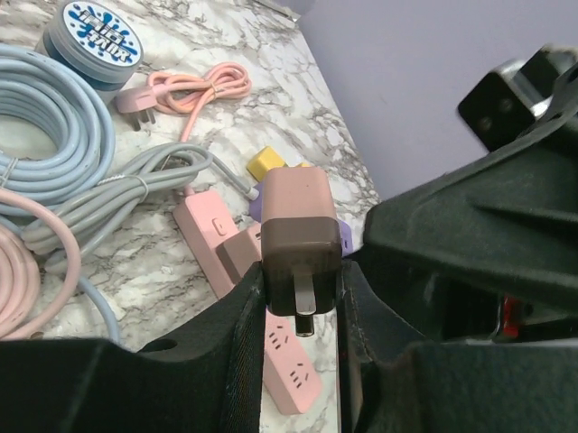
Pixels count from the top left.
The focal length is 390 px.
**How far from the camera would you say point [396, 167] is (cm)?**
Looks like 77.2 cm.

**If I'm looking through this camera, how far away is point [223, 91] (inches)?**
Close to 19.3 in.

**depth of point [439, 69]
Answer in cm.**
70.0 cm or so.

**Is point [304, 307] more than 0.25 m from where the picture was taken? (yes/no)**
no

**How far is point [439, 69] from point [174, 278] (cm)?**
Close to 60.6 cm.

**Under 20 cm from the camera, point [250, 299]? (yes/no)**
yes

